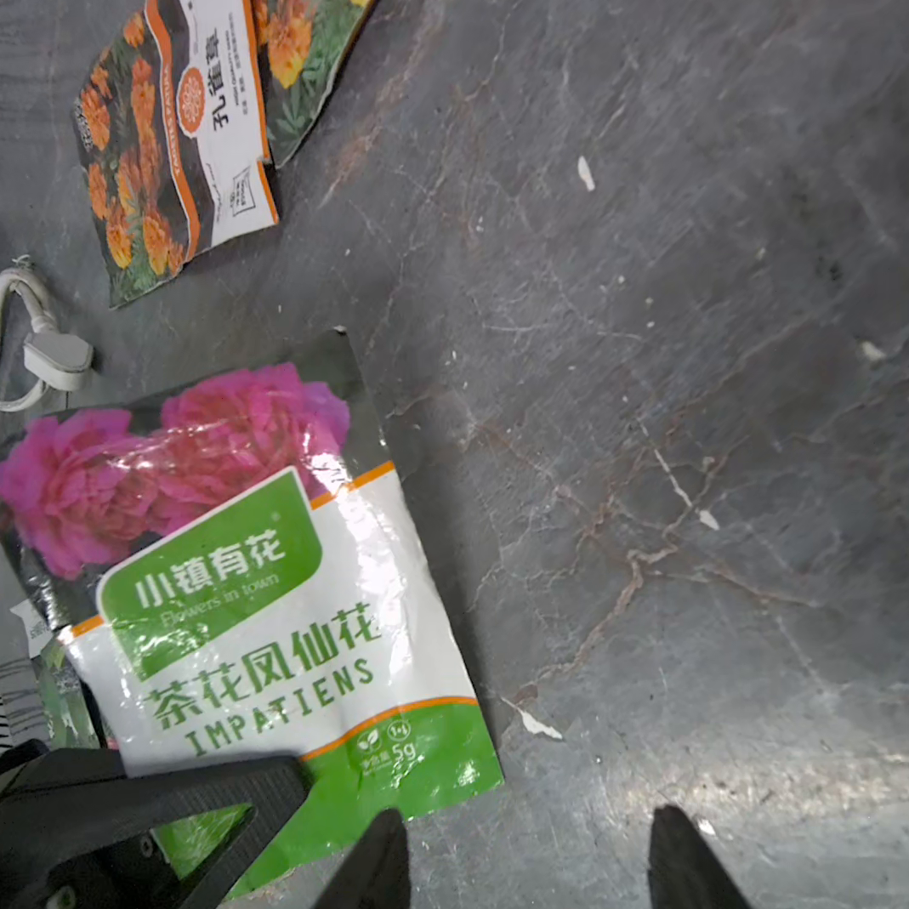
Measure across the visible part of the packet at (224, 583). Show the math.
Physical span: about 14.4 cm
Opposite edges: (152, 396), (328, 853)
Span in the image = sqrt((328 - 152)^2 + (853 - 396)^2) = 490 px
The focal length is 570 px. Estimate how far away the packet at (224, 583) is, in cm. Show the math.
Distance from the camera = focal length * physical span / span in the image = 570 * 14.4 / 490 = 16.8 cm
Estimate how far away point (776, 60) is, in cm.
12.2
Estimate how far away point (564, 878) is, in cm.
18.4
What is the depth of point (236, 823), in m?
0.177
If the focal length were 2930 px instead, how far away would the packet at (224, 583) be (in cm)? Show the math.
Distance from the camera = focal length * physical span / span in the image = 2930 * 14.4 / 490 = 86.1 cm
